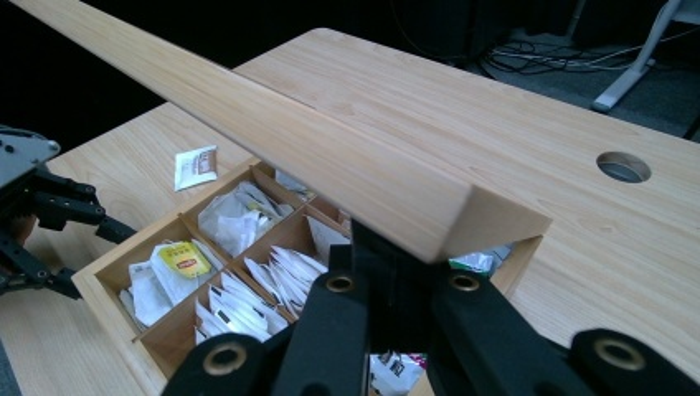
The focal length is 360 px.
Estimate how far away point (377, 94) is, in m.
0.505
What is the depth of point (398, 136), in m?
0.440
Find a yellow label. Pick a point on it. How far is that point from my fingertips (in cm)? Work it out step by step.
Where the fingertips would meet: pixel (377, 218), depth ≈ 11.2 cm
Yellow label: pixel (180, 254), depth ≈ 26.4 cm
Forward = object depth − fingertip depth = 26.4 − 11.2 = 15.2 cm
Right of the fingertips ≈ -13.3 cm
Down from the fingertips ≈ 3.6 cm
Distance = √(forward² + right² + down²) = √(15.2² + (-13.3)² + 3.6²) = 20.5 cm
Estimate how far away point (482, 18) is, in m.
1.746
